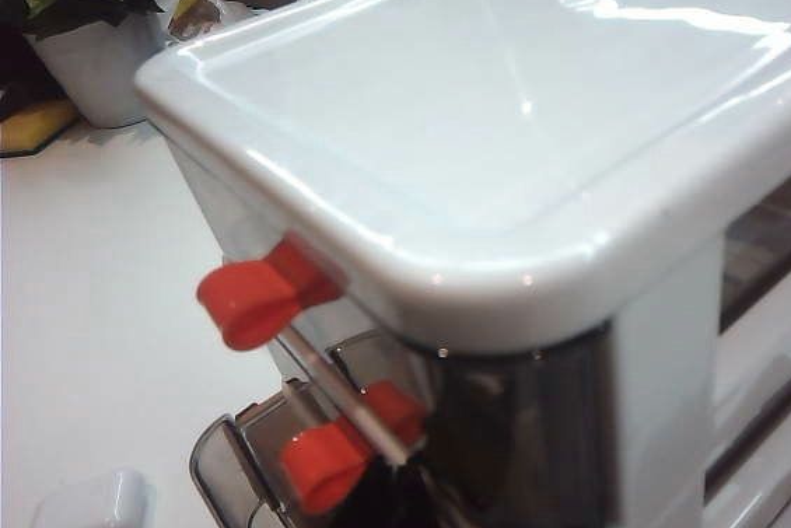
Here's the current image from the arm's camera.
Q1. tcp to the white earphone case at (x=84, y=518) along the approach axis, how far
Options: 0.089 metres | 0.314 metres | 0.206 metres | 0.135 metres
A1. 0.135 metres

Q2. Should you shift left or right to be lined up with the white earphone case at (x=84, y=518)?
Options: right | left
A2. left

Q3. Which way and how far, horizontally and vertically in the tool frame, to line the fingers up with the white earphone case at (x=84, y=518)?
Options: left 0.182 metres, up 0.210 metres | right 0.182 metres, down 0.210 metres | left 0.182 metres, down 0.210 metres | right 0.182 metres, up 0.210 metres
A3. left 0.182 metres, down 0.210 metres

